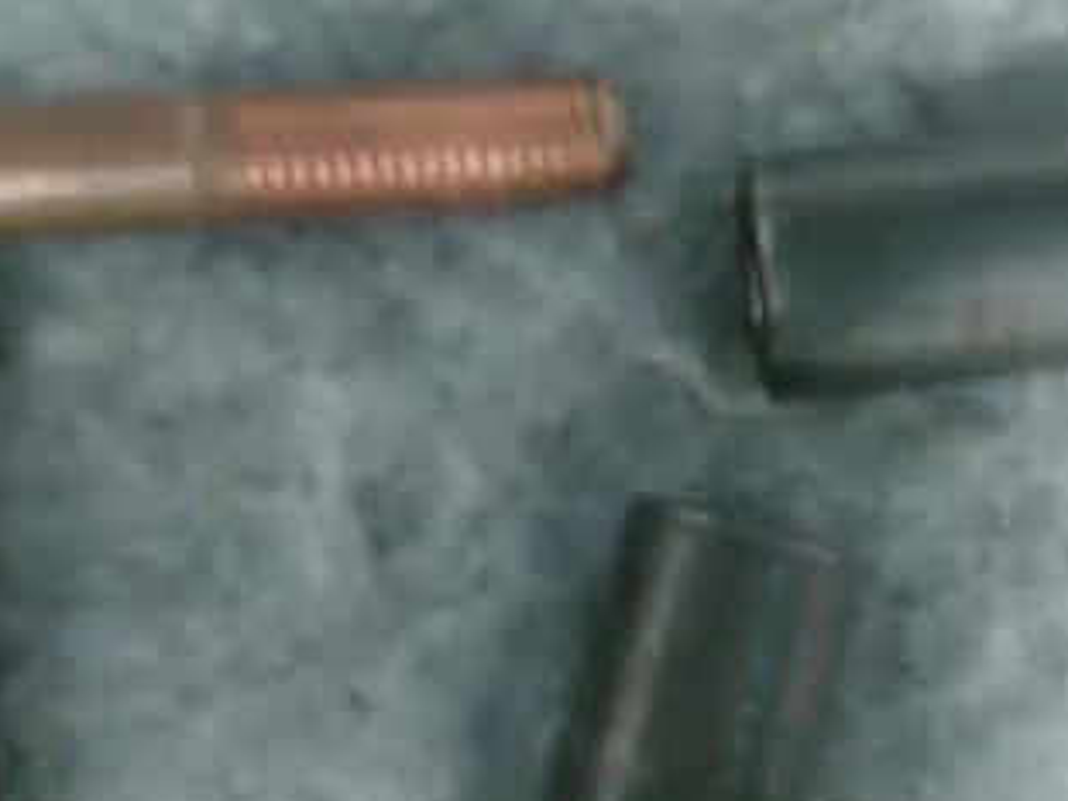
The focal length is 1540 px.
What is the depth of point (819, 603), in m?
0.11
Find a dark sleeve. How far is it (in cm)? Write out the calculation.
Pixel: (691, 716)
Opposite edges: (564, 727), (798, 797)
Apparent size = √((798 - 564)² + (797 - 727)²) = 244 px
Real size ≈ 1.8 cm
Distance from the camera = focal length · real size / apparent size = 1540 · 1.8 / 244 = 11.4 cm
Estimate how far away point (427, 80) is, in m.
0.11
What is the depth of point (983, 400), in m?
0.12
